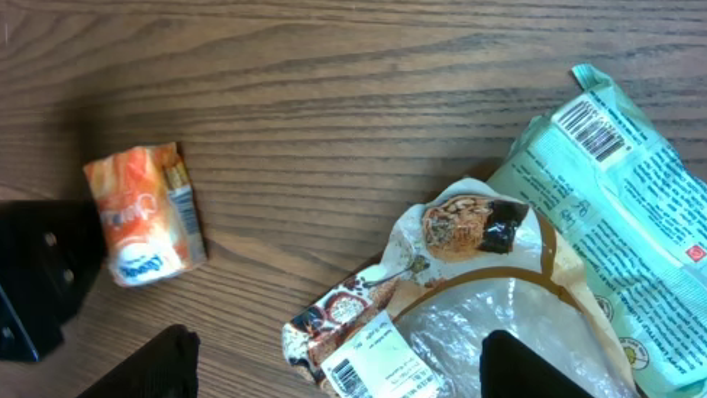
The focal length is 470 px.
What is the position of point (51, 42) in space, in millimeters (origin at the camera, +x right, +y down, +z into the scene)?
(-199, -103, 302)

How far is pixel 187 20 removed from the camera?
0.264m

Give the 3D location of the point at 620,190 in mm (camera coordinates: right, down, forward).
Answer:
(98, -3, 172)

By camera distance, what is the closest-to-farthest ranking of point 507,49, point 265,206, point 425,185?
point 507,49 < point 425,185 < point 265,206

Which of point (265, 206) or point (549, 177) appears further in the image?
point (265, 206)

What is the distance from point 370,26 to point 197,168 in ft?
0.422

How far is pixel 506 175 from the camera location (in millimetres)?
193

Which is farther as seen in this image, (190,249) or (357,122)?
(190,249)

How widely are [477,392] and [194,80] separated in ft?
0.711

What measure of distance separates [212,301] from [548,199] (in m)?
0.199

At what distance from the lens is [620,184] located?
0.564 feet

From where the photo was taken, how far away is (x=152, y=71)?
277 millimetres

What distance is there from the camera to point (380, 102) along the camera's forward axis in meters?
0.232

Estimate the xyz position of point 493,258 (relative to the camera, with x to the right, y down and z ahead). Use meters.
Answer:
(0.054, 0.023, 0.184)

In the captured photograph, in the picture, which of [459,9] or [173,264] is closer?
[459,9]

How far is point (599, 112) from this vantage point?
17.6 centimetres

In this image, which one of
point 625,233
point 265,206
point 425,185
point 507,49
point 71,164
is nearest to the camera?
point 625,233

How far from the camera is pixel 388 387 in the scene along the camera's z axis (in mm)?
207

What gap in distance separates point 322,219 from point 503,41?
0.124 meters

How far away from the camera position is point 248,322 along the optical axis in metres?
0.276

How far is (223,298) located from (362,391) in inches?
4.28

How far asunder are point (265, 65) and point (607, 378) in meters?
0.209

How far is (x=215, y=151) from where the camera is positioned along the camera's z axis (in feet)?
0.881
